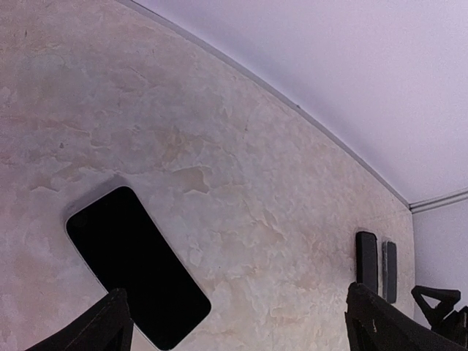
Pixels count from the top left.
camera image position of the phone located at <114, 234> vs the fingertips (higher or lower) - Higher
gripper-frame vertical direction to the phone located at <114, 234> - Down
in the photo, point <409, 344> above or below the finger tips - Below
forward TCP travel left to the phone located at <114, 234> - 9.3cm
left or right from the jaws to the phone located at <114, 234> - Left
